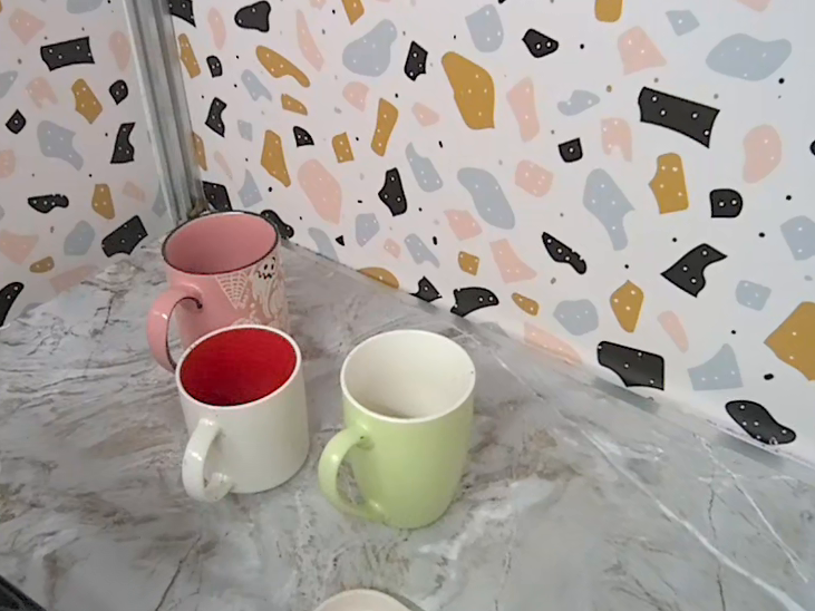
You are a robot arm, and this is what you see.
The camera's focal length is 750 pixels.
<question>If the robot pushed the pink mug at (225,246) sideways toward the green mug at (404,437), would it push to the right or left, as seen by the camera?
(A) right
(B) left</question>
<answer>(A)</answer>
<question>If a robot asked for the rightmost of the green mug at (404,437) and the pink mug at (225,246) picked the green mug at (404,437), did it make a mistake?
(A) yes
(B) no</question>
<answer>(B)</answer>
